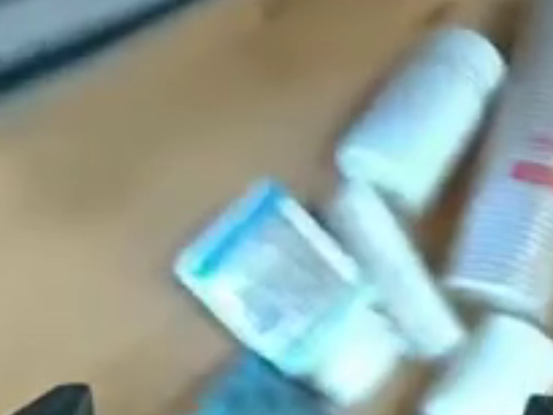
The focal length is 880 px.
When you look at this photo, can you tell me which of the two, point (x=226, y=229) or point (x=375, y=85), is positioned farther away from the camera that took it? Use a full sentence. Answer: Looking at point (x=226, y=229) and point (x=375, y=85), the one further back is point (x=375, y=85).
Distance between point (x=513, y=215) and point (x=448, y=405) please
Tell me briefly. Answer: The distance of point (x=513, y=215) from point (x=448, y=405) is about 7.9 cm.
What's the distance between point (x=375, y=85) and point (x=226, y=229)? Tell me briefly. Answer: As the crow flies, point (x=375, y=85) to point (x=226, y=229) is 10.5 cm.
Please tell me the depth of point (x=248, y=381) as seen from the camera. Tell me briefly. Answer: Judging by eye, point (x=248, y=381) is 33.6 cm from the camera.
What depth would a depth sensor at the camera report for point (x=14, y=191)? Tell me briefly. Answer: Point (x=14, y=191) appears at a camera distance of 34.7 cm.
What's the depth to point (x=513, y=215)? Tell me briefly. Answer: Point (x=513, y=215) sits 34.9 cm from the camera.
How far into the scene is point (x=448, y=405), counting from the camera? Use a full sentence. Answer: From the viewpoint of this photo, point (x=448, y=405) is 34.5 cm away.
what depth is point (x=464, y=226) at
Tell me briefly. Answer: The camera sees point (x=464, y=226) at a depth of 35.8 cm.
